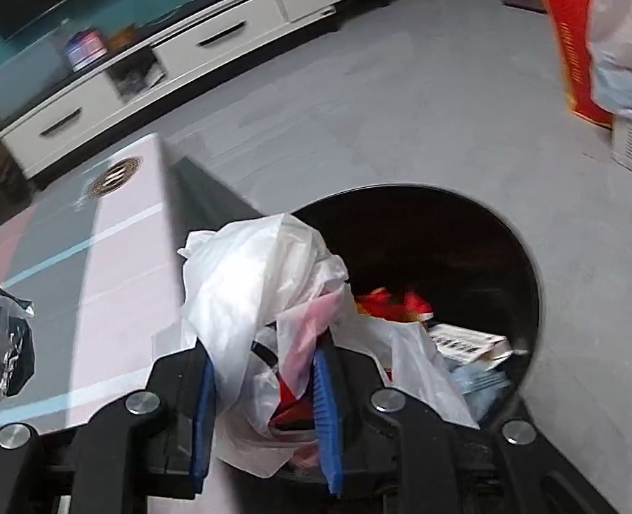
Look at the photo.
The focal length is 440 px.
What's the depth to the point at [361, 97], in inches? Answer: 53.6 inches.
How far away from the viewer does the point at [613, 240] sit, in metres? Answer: 0.681 metres.
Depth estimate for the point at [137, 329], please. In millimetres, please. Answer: 320 millimetres.
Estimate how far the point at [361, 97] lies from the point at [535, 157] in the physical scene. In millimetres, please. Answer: 656 millimetres.
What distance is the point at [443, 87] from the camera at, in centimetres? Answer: 124.0 centimetres.
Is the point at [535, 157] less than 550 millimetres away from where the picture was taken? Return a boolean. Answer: False
